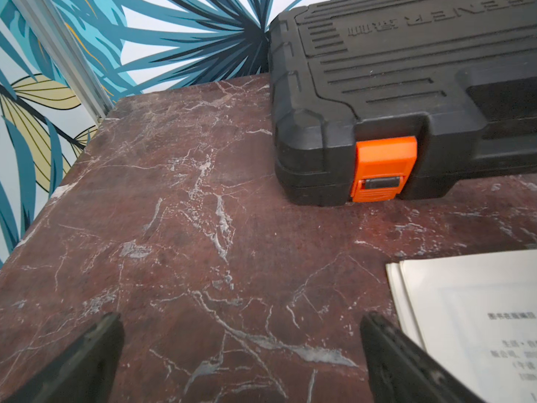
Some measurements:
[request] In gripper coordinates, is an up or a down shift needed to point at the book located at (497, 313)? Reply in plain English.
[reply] It's down in the gripper's frame.
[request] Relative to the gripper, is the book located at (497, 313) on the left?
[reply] No
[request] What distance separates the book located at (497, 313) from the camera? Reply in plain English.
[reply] 14.8 cm from the camera.
